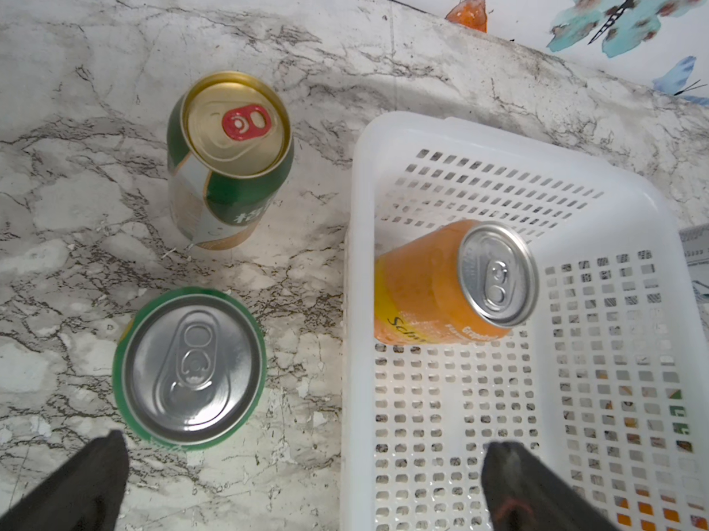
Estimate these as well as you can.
[request] A speaker who always confuses left and right asks for 'the right one' of the bright green can seen at (x=189, y=355) and the orange can seen at (x=457, y=283) in this picture. Which do they actually want, the bright green can seen at (x=189, y=355) or the orange can seen at (x=457, y=283)?
a) the orange can
b) the bright green can
[reply] b)
[request] Is the strip of image to the left of the basket seen at (x=595, y=386) wider than the strip to its right?
a) yes
b) no
[reply] a)
[request] Starting at the orange can seen at (x=457, y=283) in the picture, which direction, right or left, leads horizontally to the bright green can seen at (x=189, y=355)?
a) right
b) left
[reply] b)
